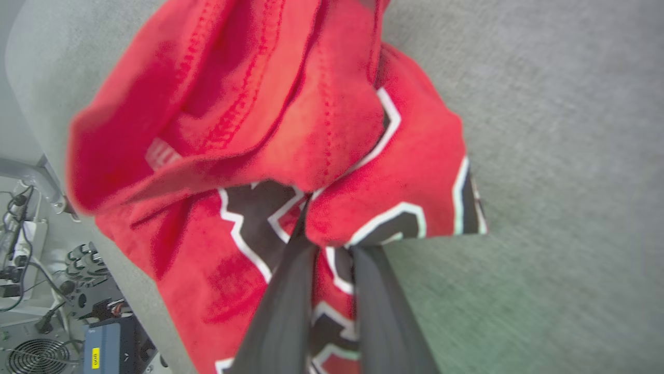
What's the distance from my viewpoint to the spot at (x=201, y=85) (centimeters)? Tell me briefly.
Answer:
Maybe 8.9 cm.
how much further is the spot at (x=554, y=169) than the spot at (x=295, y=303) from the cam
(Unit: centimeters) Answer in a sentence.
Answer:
It's 2.8 cm deeper.
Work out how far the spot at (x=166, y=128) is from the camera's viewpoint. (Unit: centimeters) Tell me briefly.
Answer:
Looks like 9.4 cm.
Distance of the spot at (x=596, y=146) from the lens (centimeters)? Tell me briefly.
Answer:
About 8.7 cm.
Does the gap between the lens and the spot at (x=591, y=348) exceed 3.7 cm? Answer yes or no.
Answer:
Yes.
